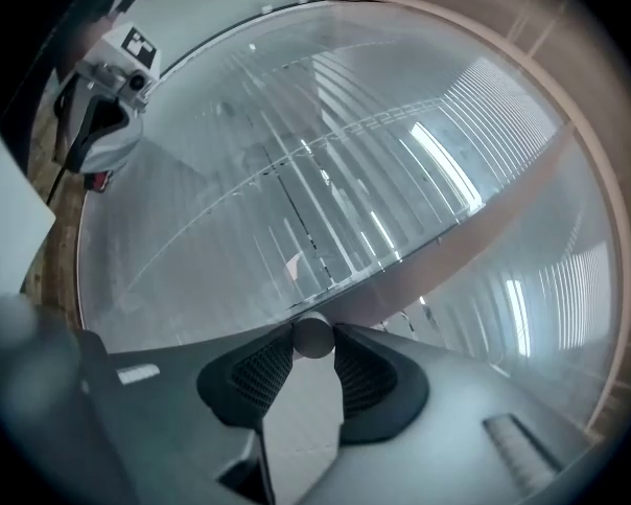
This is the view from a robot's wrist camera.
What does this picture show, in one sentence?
A wide-angle view past a gripper with black ridged fingers shows a shiny, see-through surface full of reflections, with another device bearing a black-and-white square marker at the upper left.
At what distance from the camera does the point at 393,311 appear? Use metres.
0.120
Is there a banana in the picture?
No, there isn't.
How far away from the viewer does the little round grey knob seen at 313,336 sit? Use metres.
0.100
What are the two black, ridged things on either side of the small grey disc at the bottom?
The gripper's fingers.
